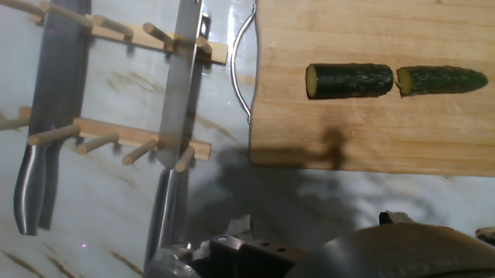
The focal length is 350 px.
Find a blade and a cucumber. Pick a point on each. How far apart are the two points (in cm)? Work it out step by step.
Blade: pixel (188, 25), depth ≈ 33.1 cm
Cucumber: pixel (336, 80), depth ≈ 36.4 cm
Offset in the image plane ≈ 15.4 cm
Depth offset = 36.4 − 33.1 = 3.3 cm
Distance = √(offset in the image plane² + depth offset²) = √(15.4² + 3.3²) = 15.7 cm
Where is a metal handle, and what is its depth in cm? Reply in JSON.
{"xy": [248, 22], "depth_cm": 39.4}
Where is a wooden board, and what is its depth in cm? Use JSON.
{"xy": [423, 134], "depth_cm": 41.8}
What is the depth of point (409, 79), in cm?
38.1
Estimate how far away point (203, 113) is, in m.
0.412
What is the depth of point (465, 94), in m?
0.415
